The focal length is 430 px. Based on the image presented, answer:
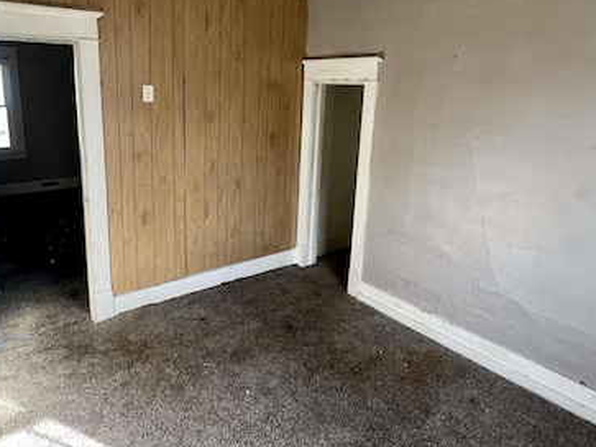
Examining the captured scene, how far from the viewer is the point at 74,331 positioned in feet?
9.03

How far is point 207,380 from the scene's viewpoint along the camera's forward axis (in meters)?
2.43

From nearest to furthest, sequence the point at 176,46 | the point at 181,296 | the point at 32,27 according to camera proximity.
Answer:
1. the point at 32,27
2. the point at 176,46
3. the point at 181,296

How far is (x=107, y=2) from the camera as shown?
2342 mm

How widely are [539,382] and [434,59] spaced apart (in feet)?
6.18

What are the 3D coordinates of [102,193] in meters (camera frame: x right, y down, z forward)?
(-1.26, -0.20, 2.64)

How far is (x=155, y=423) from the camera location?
2124mm

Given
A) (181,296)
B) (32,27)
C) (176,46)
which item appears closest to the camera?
(32,27)

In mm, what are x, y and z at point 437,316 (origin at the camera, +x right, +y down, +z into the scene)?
(881, 573, 2911)

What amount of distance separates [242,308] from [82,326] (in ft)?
3.51

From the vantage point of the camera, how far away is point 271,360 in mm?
2630

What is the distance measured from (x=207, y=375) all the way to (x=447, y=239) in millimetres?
1633

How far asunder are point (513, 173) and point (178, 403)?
212cm

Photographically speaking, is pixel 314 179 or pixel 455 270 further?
pixel 314 179

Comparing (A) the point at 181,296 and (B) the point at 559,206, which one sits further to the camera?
(A) the point at 181,296

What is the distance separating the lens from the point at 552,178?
2.22 m

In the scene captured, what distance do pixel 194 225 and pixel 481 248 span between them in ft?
6.37

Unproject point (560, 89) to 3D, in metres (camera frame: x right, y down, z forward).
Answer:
(1.26, -0.66, 2.10)

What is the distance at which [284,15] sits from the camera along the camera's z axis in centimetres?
315

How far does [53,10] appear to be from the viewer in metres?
2.14

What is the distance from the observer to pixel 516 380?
8.51ft

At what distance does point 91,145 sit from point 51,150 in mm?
4115

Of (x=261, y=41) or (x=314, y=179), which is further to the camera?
(x=314, y=179)
